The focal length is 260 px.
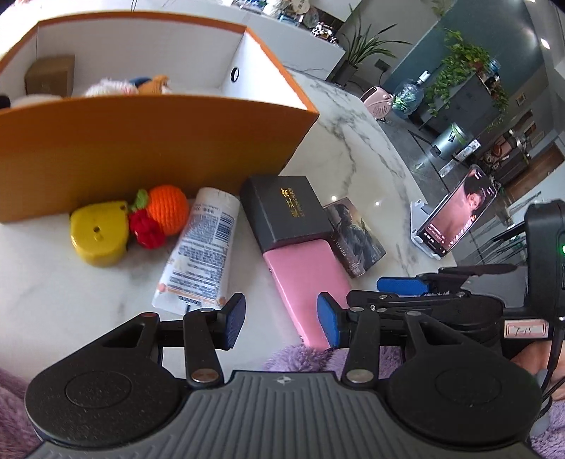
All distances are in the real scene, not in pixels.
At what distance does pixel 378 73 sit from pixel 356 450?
2706 mm

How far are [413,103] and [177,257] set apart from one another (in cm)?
271.2

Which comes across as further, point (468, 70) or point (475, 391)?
point (468, 70)

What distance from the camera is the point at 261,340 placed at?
209 millimetres

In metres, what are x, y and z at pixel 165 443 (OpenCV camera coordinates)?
(-0.023, 0.040, 0.035)

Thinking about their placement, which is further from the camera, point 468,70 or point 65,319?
point 468,70

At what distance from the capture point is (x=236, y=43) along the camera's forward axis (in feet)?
0.967

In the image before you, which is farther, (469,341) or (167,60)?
(167,60)

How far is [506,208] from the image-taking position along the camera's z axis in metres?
3.335

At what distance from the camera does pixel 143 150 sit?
163 millimetres

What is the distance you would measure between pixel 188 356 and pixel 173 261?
140 millimetres

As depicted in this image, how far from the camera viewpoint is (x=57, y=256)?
0.507ft

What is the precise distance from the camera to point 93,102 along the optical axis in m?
0.109

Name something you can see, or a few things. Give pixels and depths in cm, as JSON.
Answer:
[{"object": "crocheted orange fruit", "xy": [167, 208], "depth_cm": 18.7}, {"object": "orange box", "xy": [141, 141], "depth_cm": 15.5}, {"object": "black box", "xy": [286, 208], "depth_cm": 25.0}, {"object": "pink case", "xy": [303, 278], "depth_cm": 23.0}, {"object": "white tube", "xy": [201, 247], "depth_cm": 20.4}]

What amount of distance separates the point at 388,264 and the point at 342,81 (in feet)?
6.473

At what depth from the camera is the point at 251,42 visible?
10.62 inches

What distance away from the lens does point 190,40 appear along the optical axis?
0.261 meters

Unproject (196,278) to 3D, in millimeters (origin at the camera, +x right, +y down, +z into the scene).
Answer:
(-68, 33, 197)
